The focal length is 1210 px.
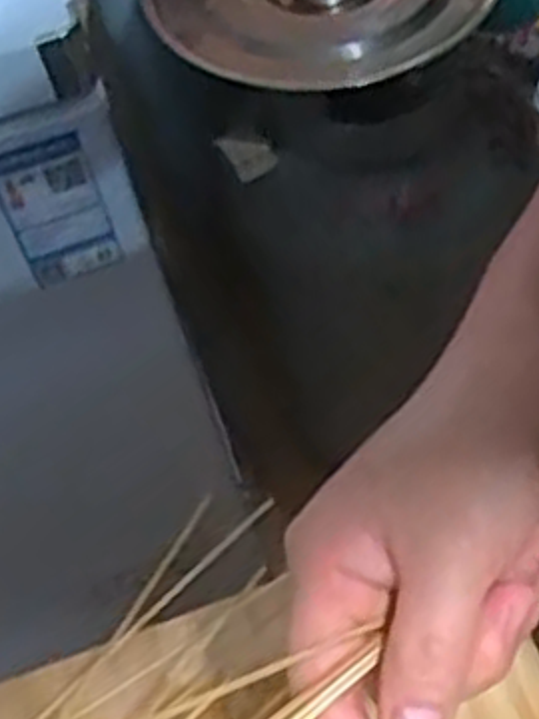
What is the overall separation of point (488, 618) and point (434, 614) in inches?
0.72

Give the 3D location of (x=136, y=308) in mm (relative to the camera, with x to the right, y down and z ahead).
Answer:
(-106, -42, 1001)

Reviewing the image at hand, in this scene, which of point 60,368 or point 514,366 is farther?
point 60,368

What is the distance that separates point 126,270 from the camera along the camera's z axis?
37.59 inches

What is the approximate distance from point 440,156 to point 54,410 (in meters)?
0.410

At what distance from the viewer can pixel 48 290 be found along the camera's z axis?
0.942 meters

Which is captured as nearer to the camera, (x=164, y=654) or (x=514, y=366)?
(x=514, y=366)

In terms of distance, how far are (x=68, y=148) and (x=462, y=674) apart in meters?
0.597

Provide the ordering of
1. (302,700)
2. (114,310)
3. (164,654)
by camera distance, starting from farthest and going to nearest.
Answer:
1. (114,310)
2. (164,654)
3. (302,700)

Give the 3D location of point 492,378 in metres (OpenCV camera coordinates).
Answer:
(0.066, 0.006, 0.355)

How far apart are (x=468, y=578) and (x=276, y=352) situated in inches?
47.44

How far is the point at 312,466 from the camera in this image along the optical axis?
1.625 meters

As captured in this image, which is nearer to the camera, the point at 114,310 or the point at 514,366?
the point at 514,366

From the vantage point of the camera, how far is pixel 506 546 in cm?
33.5

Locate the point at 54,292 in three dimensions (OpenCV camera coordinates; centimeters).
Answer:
(-16.2, -5.2, 94.4)

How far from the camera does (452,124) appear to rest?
42.96 inches

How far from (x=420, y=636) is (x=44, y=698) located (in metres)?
0.249

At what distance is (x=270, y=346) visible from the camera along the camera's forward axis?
1.520 metres

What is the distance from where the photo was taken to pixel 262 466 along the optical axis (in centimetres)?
159.6

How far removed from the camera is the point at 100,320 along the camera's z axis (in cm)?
99.4

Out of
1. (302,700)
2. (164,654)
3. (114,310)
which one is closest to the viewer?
(302,700)

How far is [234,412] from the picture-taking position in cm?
153.8

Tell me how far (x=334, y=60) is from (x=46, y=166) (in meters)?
0.261
